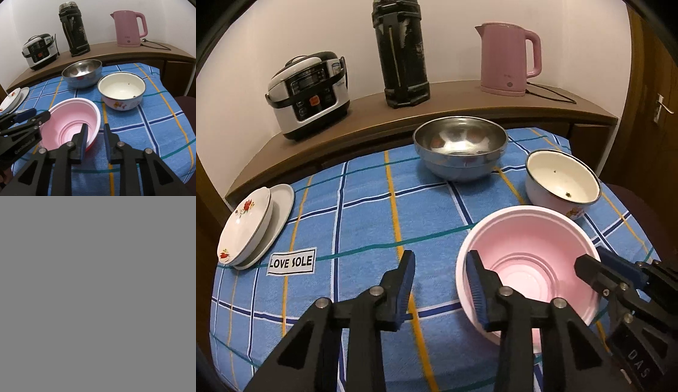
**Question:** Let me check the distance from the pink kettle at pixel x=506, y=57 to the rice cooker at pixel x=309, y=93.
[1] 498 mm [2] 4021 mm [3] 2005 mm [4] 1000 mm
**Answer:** 1

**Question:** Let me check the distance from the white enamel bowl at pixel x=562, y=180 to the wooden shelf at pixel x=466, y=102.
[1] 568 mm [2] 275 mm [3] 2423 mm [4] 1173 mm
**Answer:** 2

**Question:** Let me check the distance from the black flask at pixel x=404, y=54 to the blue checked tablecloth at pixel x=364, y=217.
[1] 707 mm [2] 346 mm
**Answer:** 2

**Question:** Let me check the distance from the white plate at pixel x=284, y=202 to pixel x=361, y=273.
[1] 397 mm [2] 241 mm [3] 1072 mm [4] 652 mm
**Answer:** 2

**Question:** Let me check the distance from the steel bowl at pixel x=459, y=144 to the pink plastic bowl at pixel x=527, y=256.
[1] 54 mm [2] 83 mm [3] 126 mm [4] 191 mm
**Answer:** 4

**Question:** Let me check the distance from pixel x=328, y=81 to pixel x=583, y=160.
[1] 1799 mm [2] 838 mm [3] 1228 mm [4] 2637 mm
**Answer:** 2

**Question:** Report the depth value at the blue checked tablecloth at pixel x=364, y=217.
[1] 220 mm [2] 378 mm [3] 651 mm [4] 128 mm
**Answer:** 1

